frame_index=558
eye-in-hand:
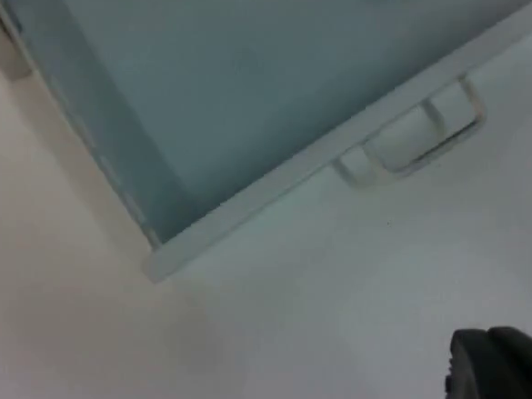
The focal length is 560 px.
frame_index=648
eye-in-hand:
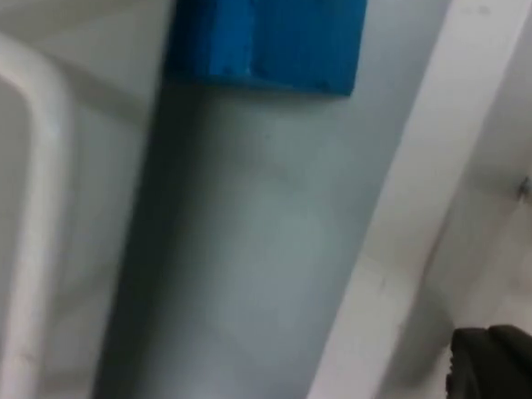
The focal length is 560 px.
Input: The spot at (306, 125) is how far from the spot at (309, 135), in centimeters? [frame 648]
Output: 0.3 centimeters.
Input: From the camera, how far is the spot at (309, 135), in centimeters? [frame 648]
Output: 19.6 centimeters.
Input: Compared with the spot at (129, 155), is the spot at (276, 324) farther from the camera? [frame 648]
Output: Yes.
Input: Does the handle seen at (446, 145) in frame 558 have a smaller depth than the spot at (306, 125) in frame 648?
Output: No.
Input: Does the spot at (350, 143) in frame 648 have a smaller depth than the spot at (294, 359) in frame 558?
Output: Yes.
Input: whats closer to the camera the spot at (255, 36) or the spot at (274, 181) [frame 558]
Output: The spot at (274, 181).
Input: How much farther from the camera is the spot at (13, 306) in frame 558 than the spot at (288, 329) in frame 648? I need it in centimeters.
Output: 10.4 centimeters.
